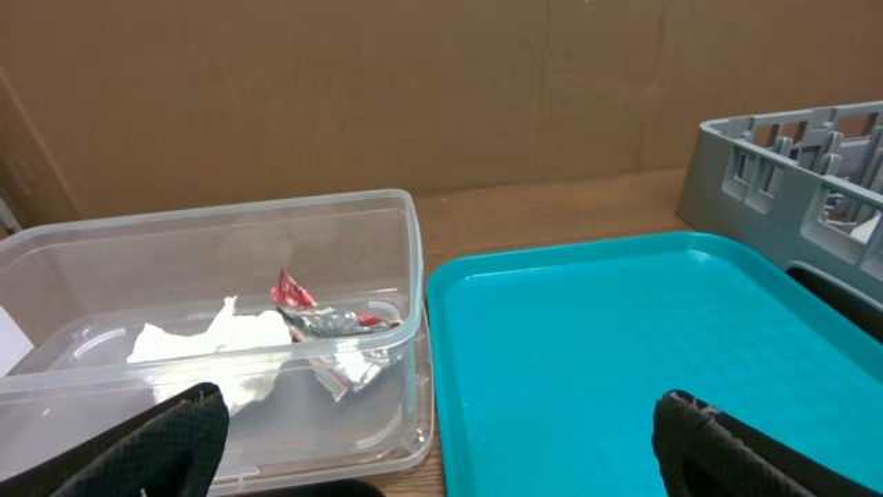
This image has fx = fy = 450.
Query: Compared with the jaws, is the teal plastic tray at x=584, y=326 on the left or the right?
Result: right
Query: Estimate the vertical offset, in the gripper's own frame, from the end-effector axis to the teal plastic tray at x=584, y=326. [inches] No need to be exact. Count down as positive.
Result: 6
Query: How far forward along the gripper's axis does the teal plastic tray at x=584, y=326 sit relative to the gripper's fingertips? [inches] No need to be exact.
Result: 9
